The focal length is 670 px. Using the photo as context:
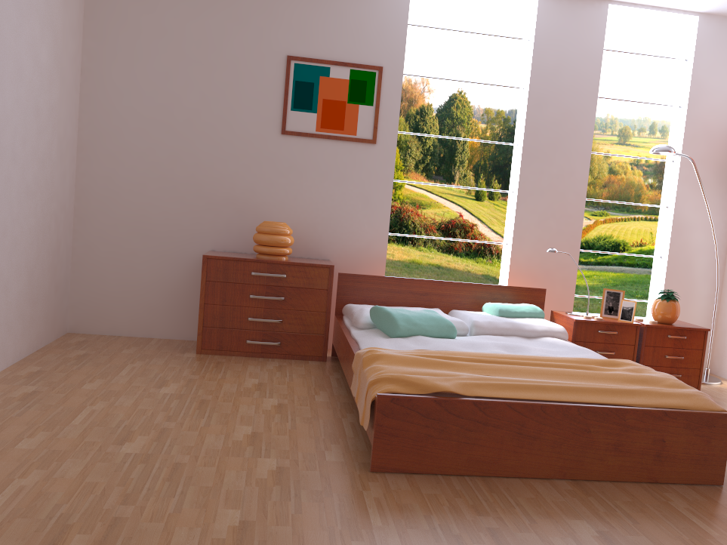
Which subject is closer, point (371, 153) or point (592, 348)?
point (592, 348)

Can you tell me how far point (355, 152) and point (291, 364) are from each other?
4.98 ft

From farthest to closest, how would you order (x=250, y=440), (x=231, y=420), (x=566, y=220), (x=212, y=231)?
(x=566, y=220), (x=212, y=231), (x=231, y=420), (x=250, y=440)

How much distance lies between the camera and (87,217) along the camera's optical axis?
4.40m

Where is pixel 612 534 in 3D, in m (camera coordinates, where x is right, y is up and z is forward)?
(0.80, -0.84, 2.13)

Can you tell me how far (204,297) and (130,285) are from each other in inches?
26.4

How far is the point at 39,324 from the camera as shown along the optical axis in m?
3.90

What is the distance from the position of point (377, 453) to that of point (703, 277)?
11.7 ft

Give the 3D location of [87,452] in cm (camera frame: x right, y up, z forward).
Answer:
(-100, -65, 243)

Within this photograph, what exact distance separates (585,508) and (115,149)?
11.6 feet

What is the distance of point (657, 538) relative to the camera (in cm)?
214

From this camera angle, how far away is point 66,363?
366 cm

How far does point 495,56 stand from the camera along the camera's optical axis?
22.0ft

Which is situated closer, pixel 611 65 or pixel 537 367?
pixel 537 367

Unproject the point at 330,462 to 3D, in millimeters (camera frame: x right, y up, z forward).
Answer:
(-126, -723, 2544)

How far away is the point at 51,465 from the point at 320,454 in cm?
96

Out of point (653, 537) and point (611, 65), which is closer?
point (653, 537)

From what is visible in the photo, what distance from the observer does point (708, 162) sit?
489 centimetres

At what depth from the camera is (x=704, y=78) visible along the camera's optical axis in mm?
4824

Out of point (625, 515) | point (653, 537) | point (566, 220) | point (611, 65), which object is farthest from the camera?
point (611, 65)

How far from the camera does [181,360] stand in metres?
3.96

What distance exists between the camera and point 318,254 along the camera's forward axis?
4605 millimetres

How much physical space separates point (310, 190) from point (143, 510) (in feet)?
9.38
